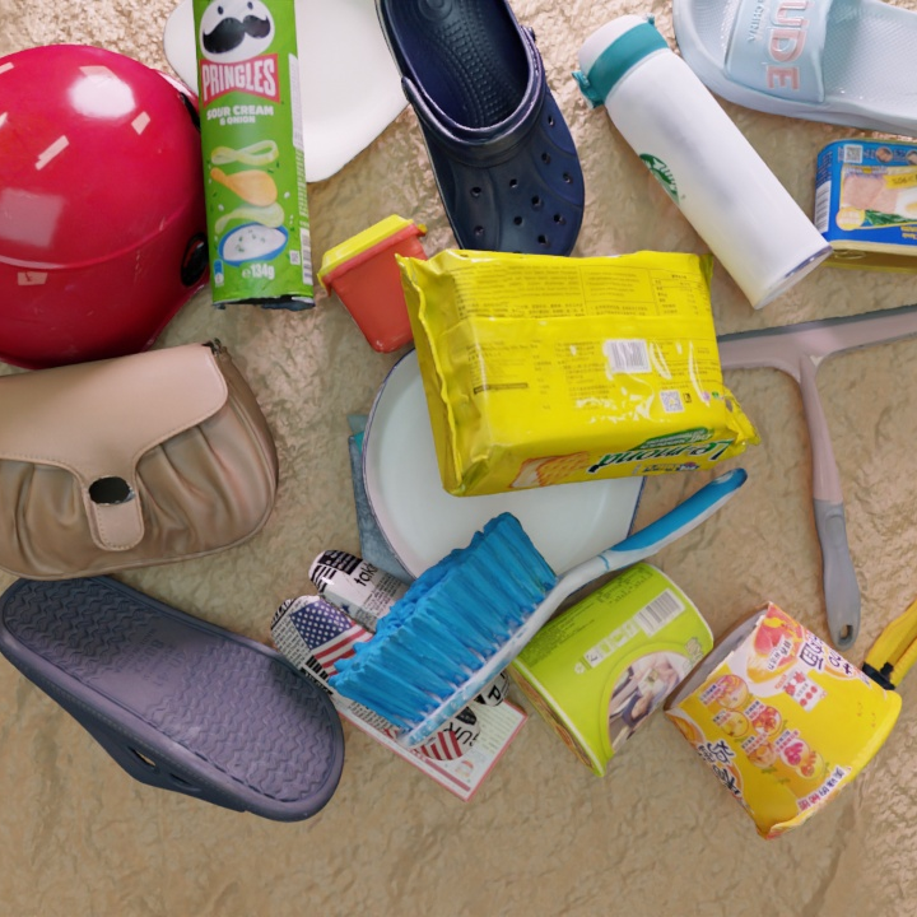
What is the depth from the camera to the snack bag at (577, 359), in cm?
77.4
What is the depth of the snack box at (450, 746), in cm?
84.3
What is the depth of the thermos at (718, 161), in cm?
82.4
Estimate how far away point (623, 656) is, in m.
0.761
